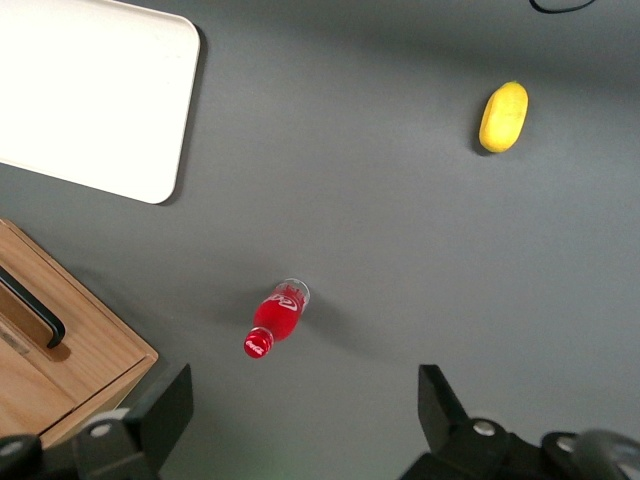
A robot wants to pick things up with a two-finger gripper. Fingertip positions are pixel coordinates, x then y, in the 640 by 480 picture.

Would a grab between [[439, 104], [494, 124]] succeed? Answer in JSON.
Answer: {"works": false, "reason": "finger_hits_object"}

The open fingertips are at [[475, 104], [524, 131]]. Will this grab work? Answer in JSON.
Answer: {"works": true}

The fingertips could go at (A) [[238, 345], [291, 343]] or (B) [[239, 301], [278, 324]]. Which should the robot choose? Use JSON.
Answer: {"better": "A", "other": "slips"}

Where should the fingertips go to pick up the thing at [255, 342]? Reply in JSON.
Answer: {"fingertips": [[243, 324], [282, 347]]}

